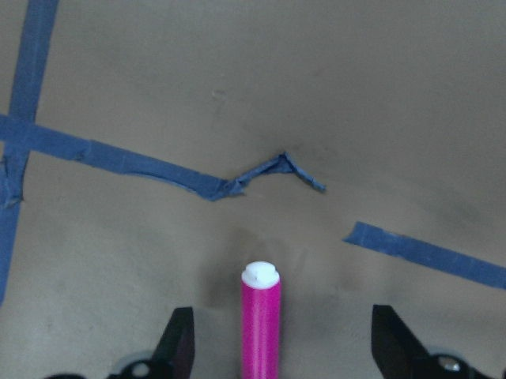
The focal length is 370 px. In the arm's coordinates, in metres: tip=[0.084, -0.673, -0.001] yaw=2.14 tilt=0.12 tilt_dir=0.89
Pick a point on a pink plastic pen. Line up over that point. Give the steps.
Pink plastic pen: at (261, 286)
Going straight down, the gripper lands at: (282, 324)
Error right in the image ≈ -0.010 m
Error up in the image ≈ 0.027 m
Image right, in the arm's axes = (cos(yaw), sin(yaw)) = (cos(2.14), sin(2.14)) = (-0.539, 0.842)
Image up, in the arm's axes = (-sin(yaw), cos(yaw)) = (-0.842, -0.539)
Move = error right * image right + error up * image up = -0.010 * (-0.539, 0.842) + 0.027 * (-0.842, -0.539) = (-0.017, -0.023) m
Target = tip + move = (0.084, -0.673) + (-0.017, -0.023) = (0.067, -0.696) m
Length of the move = sqrt((-0.017)^2 + (-0.023)^2) = 0.029 m
Already lined up (within 0.02 m)? 0.029 >= 0.02, so no
